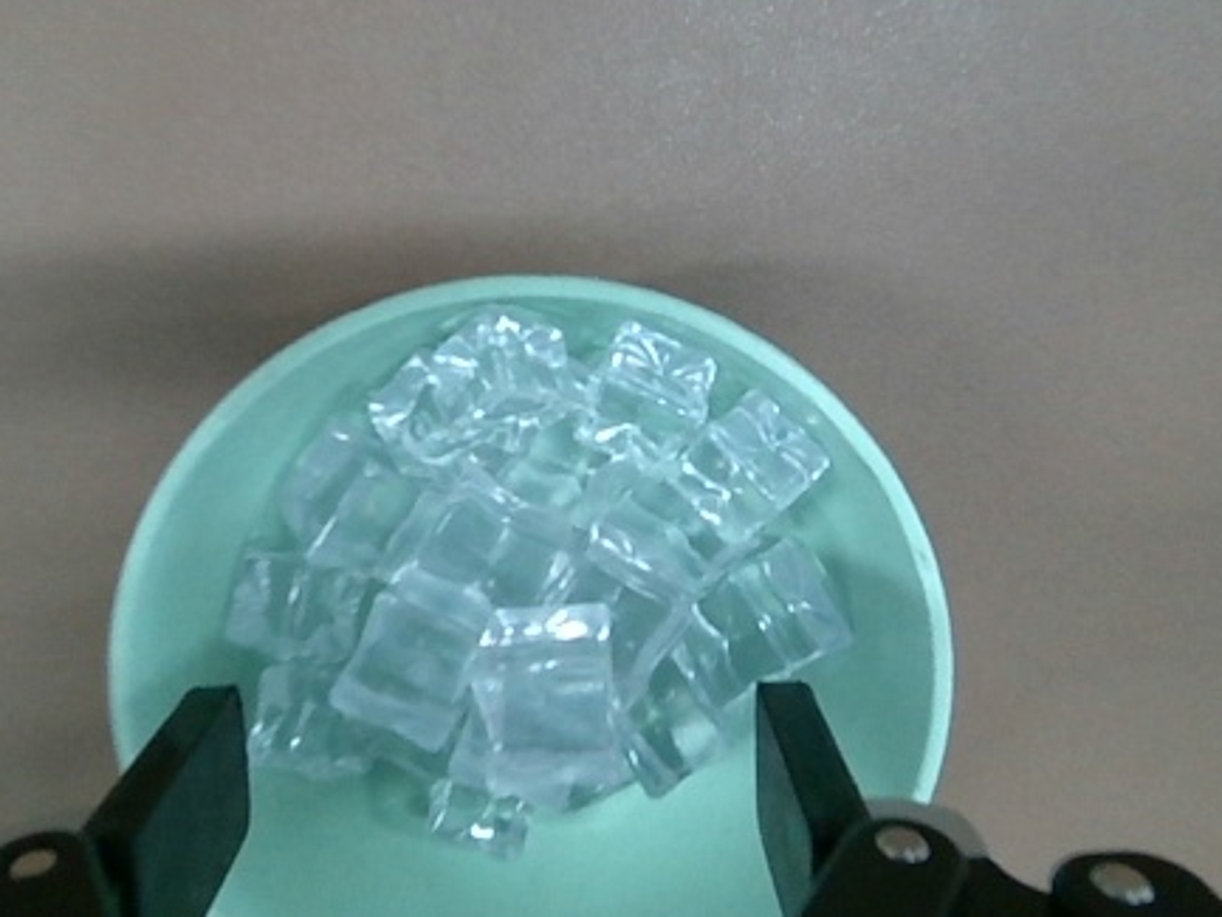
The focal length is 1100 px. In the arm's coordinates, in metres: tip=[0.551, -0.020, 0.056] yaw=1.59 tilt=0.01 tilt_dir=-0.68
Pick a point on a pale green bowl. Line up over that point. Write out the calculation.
Pale green bowl: pixel (636, 898)
Where the gripper would land: (511, 624)
Offset right in the image ≈ 0.023 m
Offset up in the image ≈ -0.051 m
Image right, in the arm's axes = (cos(yaw), sin(yaw)) = (cos(1.59), sin(1.59)) = (-0.019, 1.000)
Image up, in the arm's axes = (-sin(yaw), cos(yaw)) = (-1.000, -0.019)
Move = offset right × image right + offset up × image up = 0.023 × (-0.019, 1.000) + (-0.051) × (-1.000, -0.019) = (0.051, 0.024) m
Target = tip + move = (0.551, -0.020) + (0.051, 0.024) = (0.602, 0.004) m
Length of the move = √(0.051² + 0.024²) = 0.056 m
Lined up already (within 0.02 m)? 0.056 ≥ 0.02, so no
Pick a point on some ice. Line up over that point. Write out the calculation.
Ice: pixel (404, 681)
Where the gripper would land: (511, 624)
Offset right in the image ≈ -0.020 m
Offset up in the image ≈ -0.012 m
Image right, in the arm's axes = (cos(yaw), sin(yaw)) = (cos(1.59), sin(1.59)) = (-0.019, 1.000)
Image up, in the arm's axes = (-sin(yaw), cos(yaw)) = (-1.000, -0.019)
Move = offset right × image right + offset up × image up = -0.020 × (-0.019, 1.000) + (-0.012) × (-1.000, -0.019) = (0.012, -0.020) m
Target = tip + move = (0.551, -0.020) + (0.012, -0.020) = (0.563, -0.040) m
Length of the move = √(0.012² + (-0.020)²) = 0.023 m
Lined up already (within 0.02 m)? 0.023 ≥ 0.02, so no
